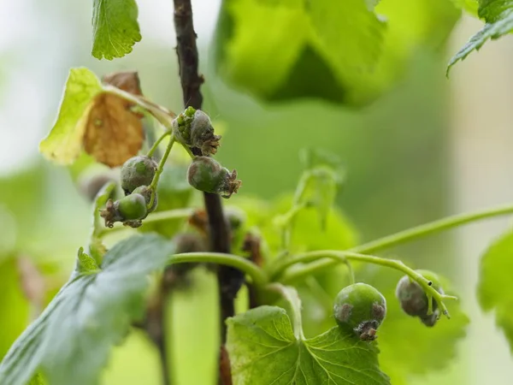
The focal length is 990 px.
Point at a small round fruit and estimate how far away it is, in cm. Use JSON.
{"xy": [360, 310], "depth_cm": 16.6}
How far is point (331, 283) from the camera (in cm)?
23.8
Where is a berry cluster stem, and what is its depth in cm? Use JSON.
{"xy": [368, 260], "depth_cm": 17.3}
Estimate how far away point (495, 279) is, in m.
0.233
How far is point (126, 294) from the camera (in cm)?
15.1
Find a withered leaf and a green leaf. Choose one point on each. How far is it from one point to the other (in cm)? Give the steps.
Withered leaf: at (112, 130), depth ~ 19.8 cm
Green leaf: at (71, 117), depth ~ 19.4 cm
Offset in the image plane ~ 0.8 cm
Depth offset = 19.8 - 19.4 = 0.4 cm
Total distance = sqrt(offset in the image plane**2 + depth offset**2) = sqrt(0.8**2 + 0.4**2) = 0.9 cm
